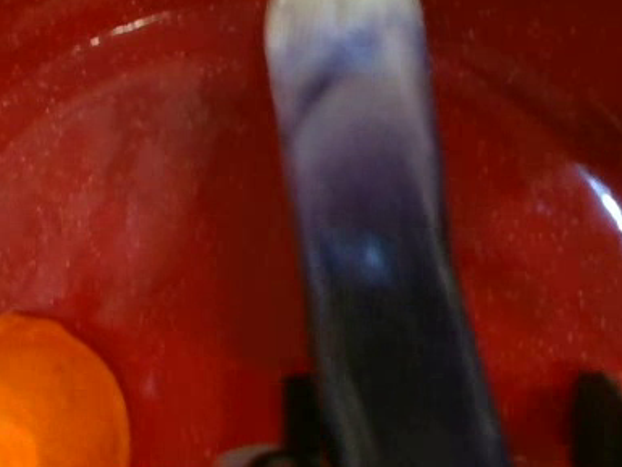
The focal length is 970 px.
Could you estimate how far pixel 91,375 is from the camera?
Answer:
Roughly 206 mm
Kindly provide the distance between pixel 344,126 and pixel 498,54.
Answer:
Roughly 47 mm
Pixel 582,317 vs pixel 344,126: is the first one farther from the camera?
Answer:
Yes
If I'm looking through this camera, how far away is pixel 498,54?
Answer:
Roughly 214 mm
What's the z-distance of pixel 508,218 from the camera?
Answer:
Roughly 217 mm
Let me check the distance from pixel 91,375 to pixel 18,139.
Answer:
Roughly 57 mm
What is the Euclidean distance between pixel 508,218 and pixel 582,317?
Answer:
Roughly 27 mm
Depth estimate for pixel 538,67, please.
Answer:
Roughly 213 mm
